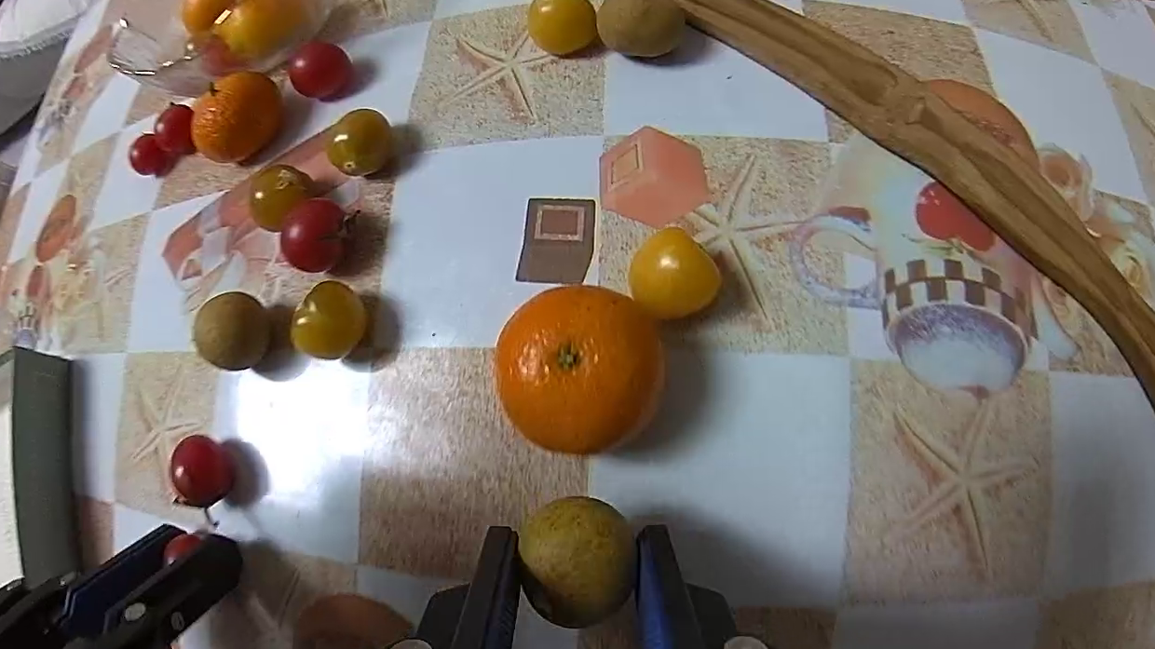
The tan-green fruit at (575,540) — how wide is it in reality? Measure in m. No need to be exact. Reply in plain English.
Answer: About 0.02 m, judging by the image.
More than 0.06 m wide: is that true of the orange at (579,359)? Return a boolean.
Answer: False
